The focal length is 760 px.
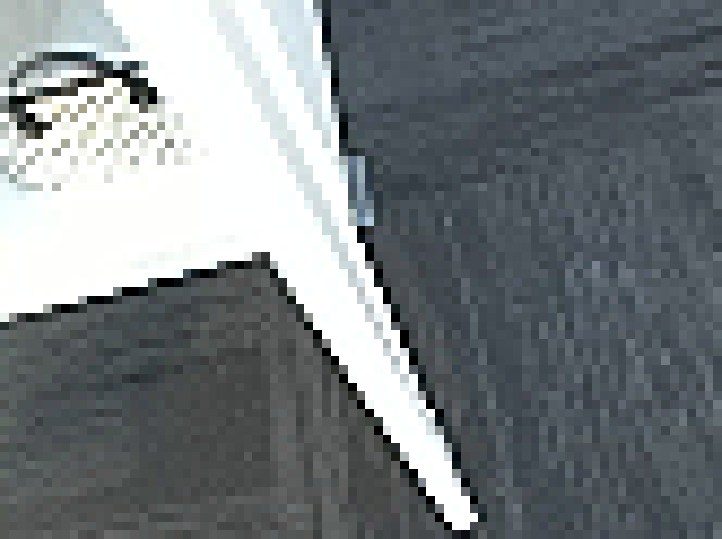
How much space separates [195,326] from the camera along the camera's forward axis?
3.092 ft

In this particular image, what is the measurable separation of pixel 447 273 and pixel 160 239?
0.35 m

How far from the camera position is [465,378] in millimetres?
837

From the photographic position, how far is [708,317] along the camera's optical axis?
81.3cm

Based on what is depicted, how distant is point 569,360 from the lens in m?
0.82

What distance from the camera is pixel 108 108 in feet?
2.81

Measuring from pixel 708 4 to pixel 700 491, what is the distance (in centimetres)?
63.8

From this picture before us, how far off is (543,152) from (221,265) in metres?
0.43

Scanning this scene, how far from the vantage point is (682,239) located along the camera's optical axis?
859mm

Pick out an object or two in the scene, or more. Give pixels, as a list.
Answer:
- open doors [343, 265]

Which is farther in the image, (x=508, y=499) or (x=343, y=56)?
(x=343, y=56)

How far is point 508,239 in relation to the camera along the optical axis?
0.91 meters

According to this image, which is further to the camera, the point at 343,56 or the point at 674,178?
the point at 343,56

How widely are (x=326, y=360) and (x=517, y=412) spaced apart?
8.72 inches

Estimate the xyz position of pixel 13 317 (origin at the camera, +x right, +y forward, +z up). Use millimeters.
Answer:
(-462, 1003, -64)

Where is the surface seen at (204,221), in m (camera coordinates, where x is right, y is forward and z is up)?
(-0.188, 0.912, 0.058)

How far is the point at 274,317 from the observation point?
0.93 m

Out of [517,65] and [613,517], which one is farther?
[517,65]
